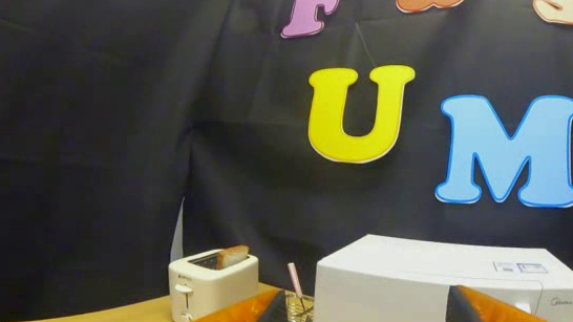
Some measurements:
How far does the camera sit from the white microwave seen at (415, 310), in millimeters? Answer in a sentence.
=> The estimated depth of the white microwave seen at (415, 310) from the camera is 408 millimeters.
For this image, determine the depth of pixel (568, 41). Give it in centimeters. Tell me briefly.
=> The depth of pixel (568, 41) is 59.7 centimeters.
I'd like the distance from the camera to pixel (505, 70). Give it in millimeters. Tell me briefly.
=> The distance from the camera to pixel (505, 70) is 683 millimeters.
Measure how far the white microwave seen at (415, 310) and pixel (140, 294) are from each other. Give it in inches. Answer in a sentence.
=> A straight line from the white microwave seen at (415, 310) to pixel (140, 294) would be 38.0 inches long.
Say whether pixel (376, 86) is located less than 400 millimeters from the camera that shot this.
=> nope
